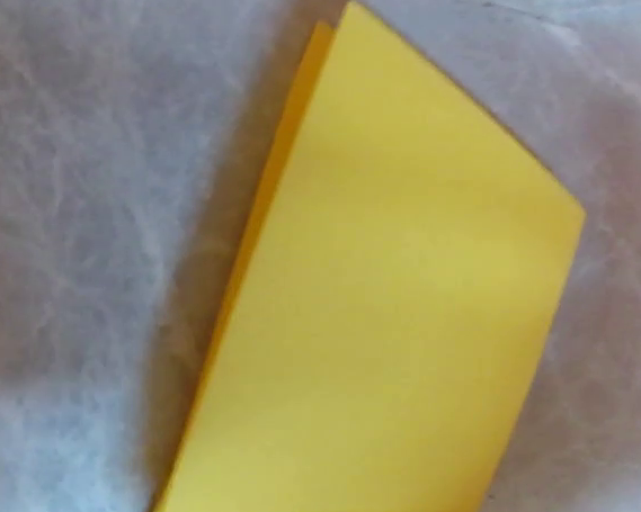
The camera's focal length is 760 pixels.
### depth of the sheet at (397, 308)
6.4 inches

### Along the optical axis, what's the offset from pixel (297, 387) to pixel (452, 152)?
1.0 inches

### Quick one: pixel (512, 32) or pixel (80, 397), which is farther out from the camera?
pixel (512, 32)

### Would you say pixel (257, 391) lies more than 10 inches from where the camera is?
nope

### Pixel (282, 456) or pixel (526, 267), which one's closer?
pixel (282, 456)

### Please give distance of the sheet at (397, 308) from pixel (452, 152).
1.6 inches

### Pixel (282, 456) from pixel (80, 397), distance?
1.8 inches

